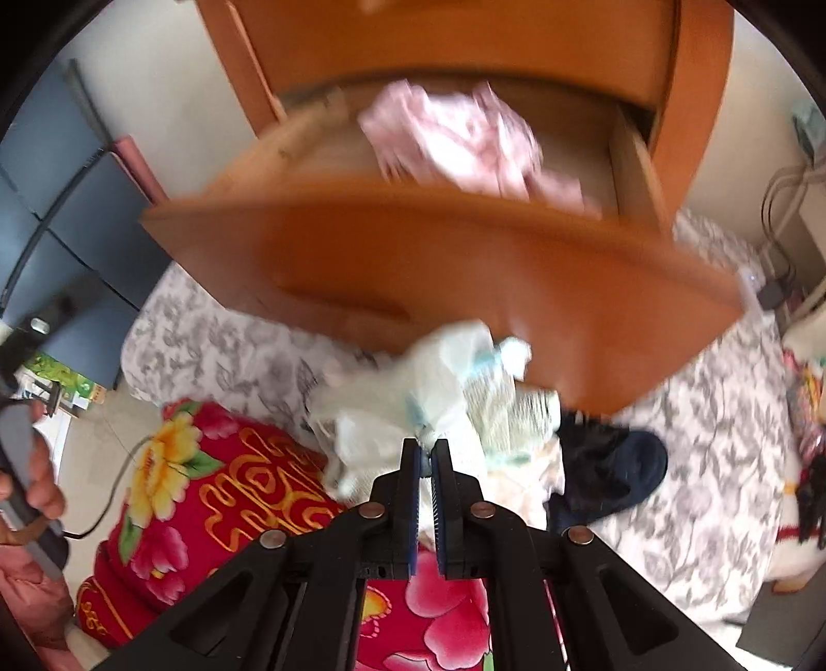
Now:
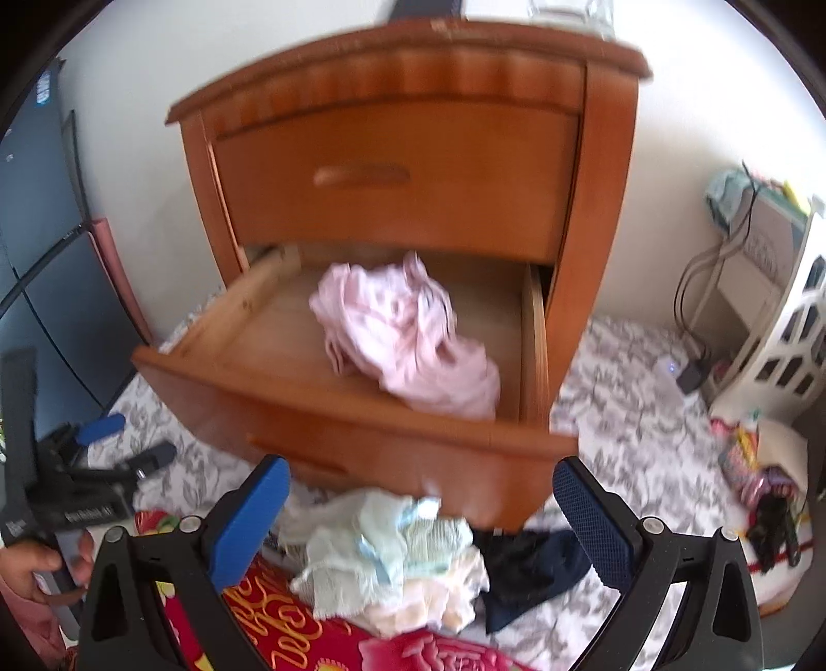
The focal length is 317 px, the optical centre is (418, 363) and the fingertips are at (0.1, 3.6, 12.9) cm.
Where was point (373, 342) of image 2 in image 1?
[445, 155]
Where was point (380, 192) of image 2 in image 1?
[444, 11]
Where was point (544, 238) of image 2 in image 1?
[646, 74]
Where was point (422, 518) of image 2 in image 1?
[504, 384]
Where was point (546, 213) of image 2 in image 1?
[647, 48]
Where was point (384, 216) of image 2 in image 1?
[450, 39]
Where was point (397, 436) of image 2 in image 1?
[495, 234]
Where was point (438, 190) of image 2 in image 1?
[516, 8]
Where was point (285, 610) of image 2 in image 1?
[313, 513]
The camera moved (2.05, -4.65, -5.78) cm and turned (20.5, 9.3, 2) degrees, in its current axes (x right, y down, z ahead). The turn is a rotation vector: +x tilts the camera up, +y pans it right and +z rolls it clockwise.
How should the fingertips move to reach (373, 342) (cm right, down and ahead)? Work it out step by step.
In image 1: (445, 155)
Lens distortion: too large to triangulate
Depth ≈ 26.7 cm
Right of the camera = (x - centre x) * depth / focal length = (373 - 418) * 26.7 / 317 = -3.8 cm
Down from the camera = (y - centre y) * depth / focal length = (342 - 363) * 26.7 / 317 = -1.8 cm
From the fingertips = (right, down, depth) - fingertips = (-3.8, -1.8, 26.7) - (0.1, 3.6, 12.9) = (-3.9, -5.4, 13.8) cm
Between the fingers? no
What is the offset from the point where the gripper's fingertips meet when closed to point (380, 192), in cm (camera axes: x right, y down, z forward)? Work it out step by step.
In image 1: (444, 11)
Lens distortion: too large to triangulate
Depth ≈ 26.6 cm
Right of the camera ≈ -3.6 cm
Down from the camera ≈ -16.1 cm
From the fingertips = (right, down, depth) - fingertips = (-3.6, -16.1, 26.6) - (0.1, 3.6, 12.9) = (-3.7, -19.7, 13.7) cm
Between the fingers? no
